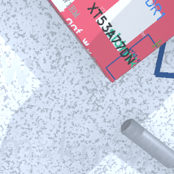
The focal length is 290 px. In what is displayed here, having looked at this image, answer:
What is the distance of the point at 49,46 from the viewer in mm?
193

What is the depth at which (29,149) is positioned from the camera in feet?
0.68

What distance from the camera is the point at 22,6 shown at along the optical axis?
18.4 cm

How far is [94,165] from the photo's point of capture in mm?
218
